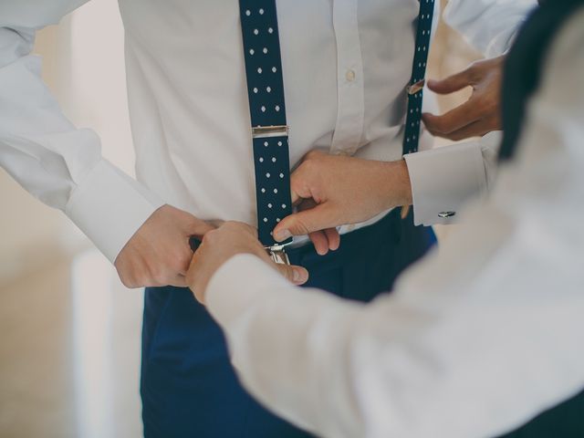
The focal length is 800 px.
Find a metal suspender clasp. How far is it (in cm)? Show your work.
Location: (270, 131)
Opposite edges: (252, 132), (289, 130)
Size in pixels = √((289 - 252)² + (132 - 130)²) = 37 px
True size ≈ 3.9 cm
Distance = focal length × true size / size in pixels = 800 × 3.9 / 37 = 84.3 cm
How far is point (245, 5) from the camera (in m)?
0.788
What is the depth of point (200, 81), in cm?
84.3
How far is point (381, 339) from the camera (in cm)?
55.3
